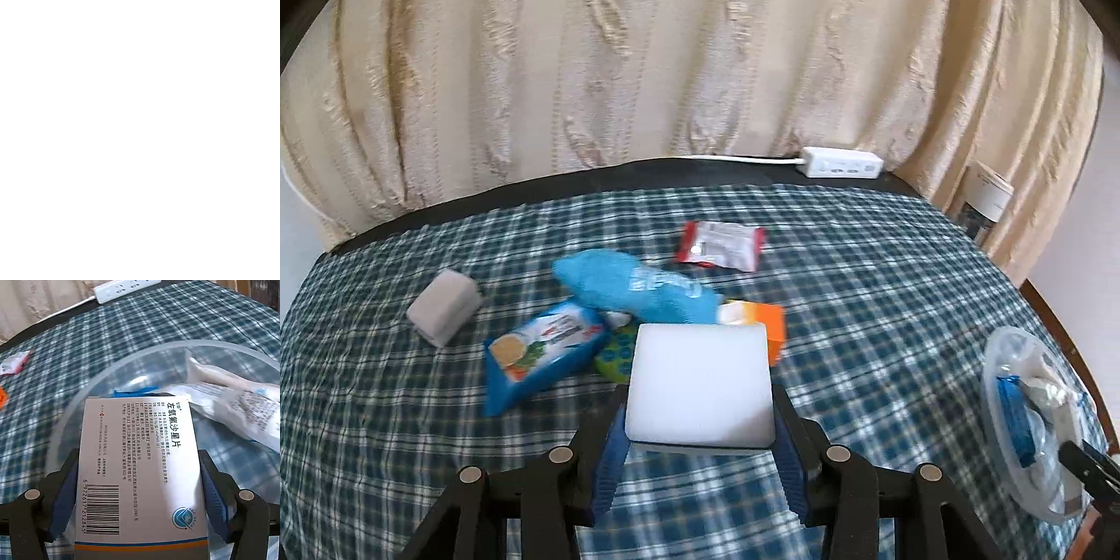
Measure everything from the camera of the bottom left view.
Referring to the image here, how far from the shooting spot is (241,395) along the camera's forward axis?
14.4cm

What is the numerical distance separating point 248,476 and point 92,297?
0.538 m

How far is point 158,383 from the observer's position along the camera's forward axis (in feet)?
0.775

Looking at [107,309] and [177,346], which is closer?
[177,346]

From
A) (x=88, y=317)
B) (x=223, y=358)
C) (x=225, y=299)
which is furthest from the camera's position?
(x=88, y=317)

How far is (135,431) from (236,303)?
341 millimetres

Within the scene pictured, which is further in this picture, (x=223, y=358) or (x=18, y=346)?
(x=18, y=346)

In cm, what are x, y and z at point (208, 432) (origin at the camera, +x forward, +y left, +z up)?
(18.0, -6.0, -1.2)

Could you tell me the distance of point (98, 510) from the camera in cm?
9.3

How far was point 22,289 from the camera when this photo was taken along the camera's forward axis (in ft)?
1.390

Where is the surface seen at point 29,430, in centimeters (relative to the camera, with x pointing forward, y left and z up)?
(24.6, 14.0, -1.7)

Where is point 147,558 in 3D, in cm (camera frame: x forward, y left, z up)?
(8.0, -0.3, -6.2)

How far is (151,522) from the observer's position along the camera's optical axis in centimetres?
9.0

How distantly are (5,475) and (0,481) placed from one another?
1.1 cm

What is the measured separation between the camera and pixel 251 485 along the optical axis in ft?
0.463

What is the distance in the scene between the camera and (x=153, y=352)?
0.223 m

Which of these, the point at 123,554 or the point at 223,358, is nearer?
the point at 123,554

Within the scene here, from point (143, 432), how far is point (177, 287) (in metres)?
0.457

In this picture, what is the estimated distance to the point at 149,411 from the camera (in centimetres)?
12.2

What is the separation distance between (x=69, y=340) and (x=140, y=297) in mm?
199

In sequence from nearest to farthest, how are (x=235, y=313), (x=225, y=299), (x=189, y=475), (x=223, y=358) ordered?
(x=189, y=475)
(x=223, y=358)
(x=235, y=313)
(x=225, y=299)

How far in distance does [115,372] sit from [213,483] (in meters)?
0.167

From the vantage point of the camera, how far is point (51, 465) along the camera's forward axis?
0.161m
